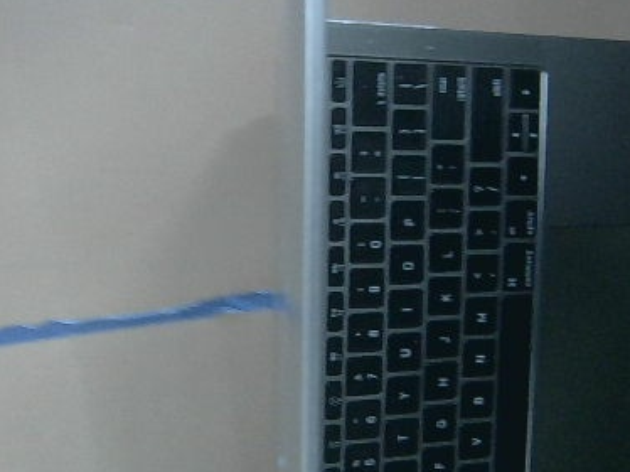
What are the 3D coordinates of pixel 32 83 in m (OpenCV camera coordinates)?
(-0.135, -0.073, 0.367)

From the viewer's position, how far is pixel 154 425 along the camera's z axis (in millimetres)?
393

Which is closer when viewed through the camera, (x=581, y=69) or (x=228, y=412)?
(x=581, y=69)

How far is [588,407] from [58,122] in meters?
0.288

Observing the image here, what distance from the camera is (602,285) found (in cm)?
37.9

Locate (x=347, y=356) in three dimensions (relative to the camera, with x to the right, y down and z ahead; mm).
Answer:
(14, 52, 343)

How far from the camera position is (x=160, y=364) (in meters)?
0.389

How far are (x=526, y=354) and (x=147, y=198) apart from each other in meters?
0.193

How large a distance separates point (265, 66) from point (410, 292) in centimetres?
12.6

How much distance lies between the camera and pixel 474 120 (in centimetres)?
35.1

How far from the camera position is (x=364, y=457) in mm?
351

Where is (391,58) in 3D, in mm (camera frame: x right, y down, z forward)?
(32, -76, 339)

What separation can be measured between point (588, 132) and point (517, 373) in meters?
0.114

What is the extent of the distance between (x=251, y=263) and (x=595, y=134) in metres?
0.170

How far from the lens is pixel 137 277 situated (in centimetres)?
38.3

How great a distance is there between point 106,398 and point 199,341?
0.056 meters

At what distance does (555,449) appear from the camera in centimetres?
38.2

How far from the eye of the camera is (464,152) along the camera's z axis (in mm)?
350

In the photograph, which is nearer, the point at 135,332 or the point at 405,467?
the point at 405,467

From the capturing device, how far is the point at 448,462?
365mm
